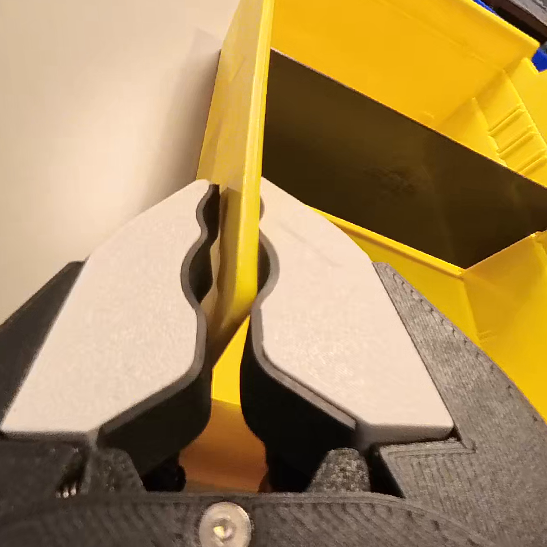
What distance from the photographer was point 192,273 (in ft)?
0.320

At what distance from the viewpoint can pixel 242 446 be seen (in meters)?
0.149

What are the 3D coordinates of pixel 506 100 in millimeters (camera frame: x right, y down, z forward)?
(160, -124, 320)

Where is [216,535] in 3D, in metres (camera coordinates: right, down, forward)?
(-0.007, 0.029, 0.056)

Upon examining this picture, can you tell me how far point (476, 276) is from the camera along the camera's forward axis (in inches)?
11.54

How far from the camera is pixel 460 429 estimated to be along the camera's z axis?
70mm

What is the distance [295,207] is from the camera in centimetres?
11.2

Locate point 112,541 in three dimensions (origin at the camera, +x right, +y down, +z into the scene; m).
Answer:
(-0.018, 0.028, 0.052)

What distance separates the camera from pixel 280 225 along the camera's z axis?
0.350 ft

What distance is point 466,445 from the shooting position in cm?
6.8

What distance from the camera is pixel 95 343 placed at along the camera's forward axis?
0.251ft

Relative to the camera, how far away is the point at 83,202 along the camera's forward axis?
0.195m
